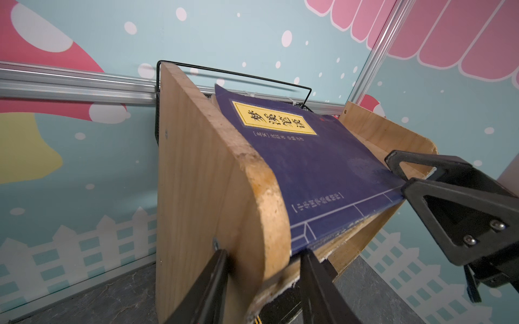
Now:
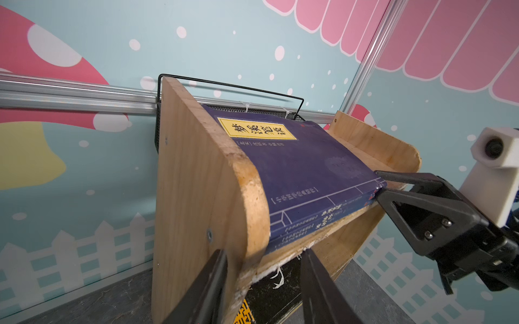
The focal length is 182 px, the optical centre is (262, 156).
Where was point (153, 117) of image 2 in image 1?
[153, 108]
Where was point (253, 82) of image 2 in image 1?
[258, 70]
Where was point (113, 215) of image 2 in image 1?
[115, 209]
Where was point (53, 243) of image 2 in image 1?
[54, 238]
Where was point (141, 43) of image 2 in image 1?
[138, 26]
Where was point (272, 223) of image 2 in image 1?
[293, 239]
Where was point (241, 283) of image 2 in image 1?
[255, 307]
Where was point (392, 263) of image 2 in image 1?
[397, 257]
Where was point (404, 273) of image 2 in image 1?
[410, 268]
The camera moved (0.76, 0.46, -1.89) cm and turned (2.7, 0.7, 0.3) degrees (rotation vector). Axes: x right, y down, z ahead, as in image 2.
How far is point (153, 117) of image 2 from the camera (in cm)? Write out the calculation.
In image 1: (153, 108)
Lens distortion: small
With the camera's turn undone = (153, 108) rotated by (-2.7, -0.7, -0.3) degrees = (151, 117)
Shift in x = 151 − 153 = -2 px, too small to triangulate
Estimated depth ≈ 35.0 cm
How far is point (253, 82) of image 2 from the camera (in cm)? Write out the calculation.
In image 1: (258, 70)
Lens distortion: small, but non-square pixels can throw off triangulation
Estimated depth ≈ 44.7 cm
